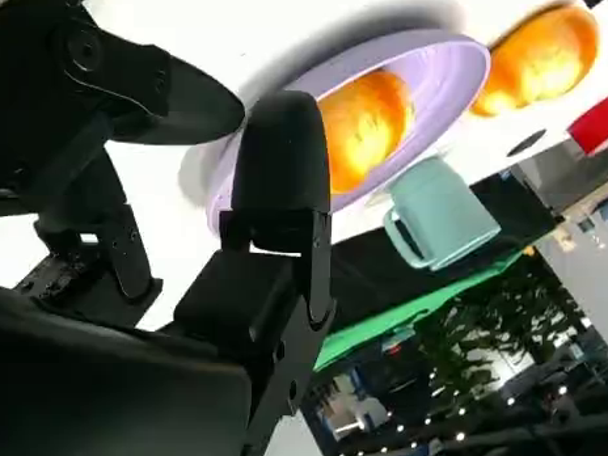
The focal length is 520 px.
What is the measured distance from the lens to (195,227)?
363 mm

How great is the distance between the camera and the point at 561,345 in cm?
376.6

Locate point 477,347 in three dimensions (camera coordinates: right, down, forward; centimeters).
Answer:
(127.8, 89.3, 389.7)

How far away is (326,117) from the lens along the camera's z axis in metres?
0.258

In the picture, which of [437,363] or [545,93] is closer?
[545,93]

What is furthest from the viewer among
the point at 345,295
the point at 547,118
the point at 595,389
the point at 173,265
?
the point at 595,389

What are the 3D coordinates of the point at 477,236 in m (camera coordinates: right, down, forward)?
(0.161, 0.008, 0.494)

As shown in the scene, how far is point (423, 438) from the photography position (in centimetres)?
405.5

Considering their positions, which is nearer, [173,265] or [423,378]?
[173,265]

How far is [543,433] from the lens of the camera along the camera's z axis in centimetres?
372.3

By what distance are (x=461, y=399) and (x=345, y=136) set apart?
4.100 meters

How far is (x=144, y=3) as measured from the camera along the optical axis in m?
0.172

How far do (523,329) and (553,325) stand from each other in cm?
19.8

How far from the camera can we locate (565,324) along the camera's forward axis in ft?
12.246

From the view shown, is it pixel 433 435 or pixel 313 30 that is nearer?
pixel 313 30

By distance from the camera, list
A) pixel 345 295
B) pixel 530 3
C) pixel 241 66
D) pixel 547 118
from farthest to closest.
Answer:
pixel 345 295 > pixel 547 118 > pixel 530 3 > pixel 241 66

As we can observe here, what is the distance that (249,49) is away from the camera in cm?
22.4

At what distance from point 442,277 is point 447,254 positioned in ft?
1.835

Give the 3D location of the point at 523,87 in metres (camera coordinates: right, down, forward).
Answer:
(0.145, -0.094, 0.357)

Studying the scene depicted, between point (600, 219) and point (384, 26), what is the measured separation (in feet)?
8.209

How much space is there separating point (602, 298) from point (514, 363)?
1.443 meters

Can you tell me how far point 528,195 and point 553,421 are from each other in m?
3.197

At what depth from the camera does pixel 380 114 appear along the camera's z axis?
0.269m
